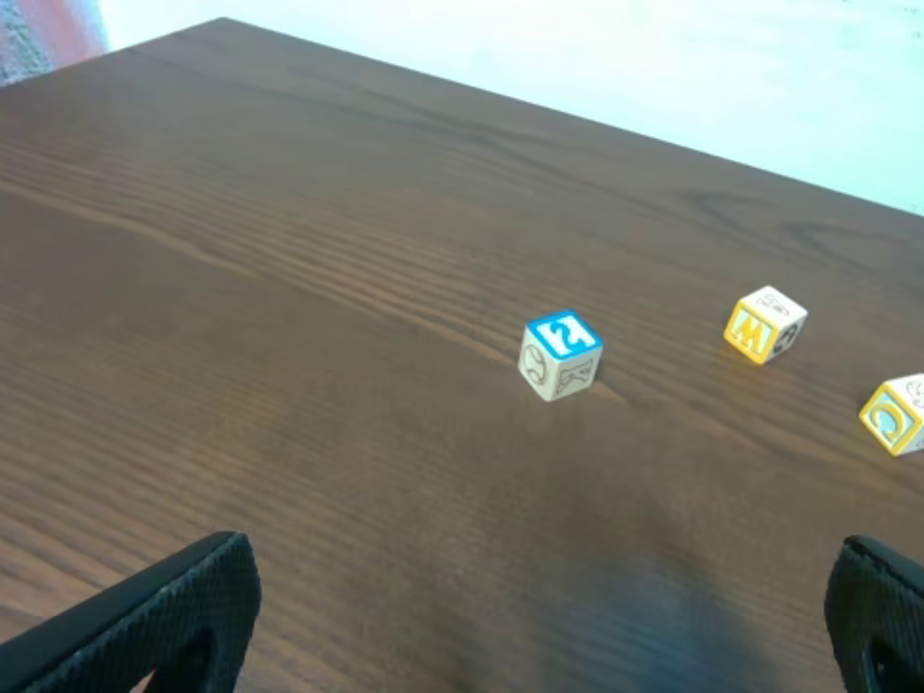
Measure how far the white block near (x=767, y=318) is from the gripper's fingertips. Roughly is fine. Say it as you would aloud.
twenty-nine centimetres
